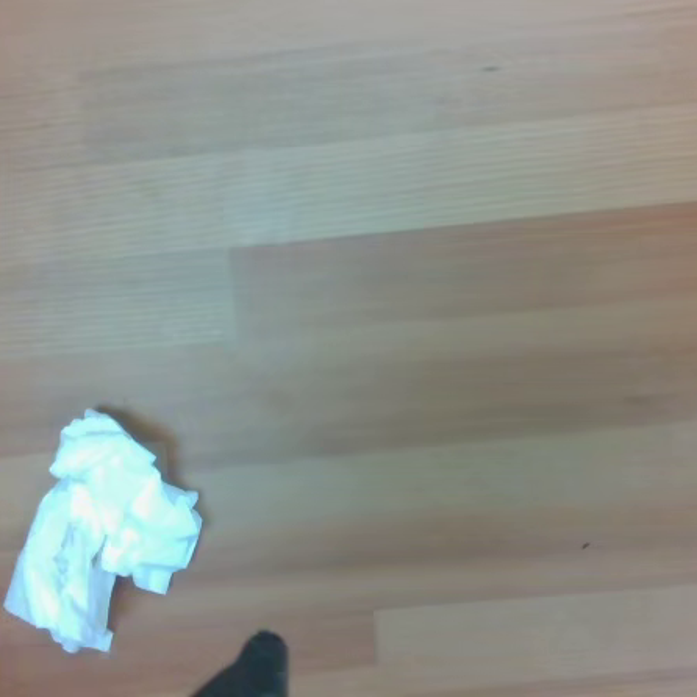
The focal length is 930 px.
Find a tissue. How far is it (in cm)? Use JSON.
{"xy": [102, 530], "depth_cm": 42.7}
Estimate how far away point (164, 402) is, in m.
0.443
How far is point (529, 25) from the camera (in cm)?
44.2
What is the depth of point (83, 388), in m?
0.443
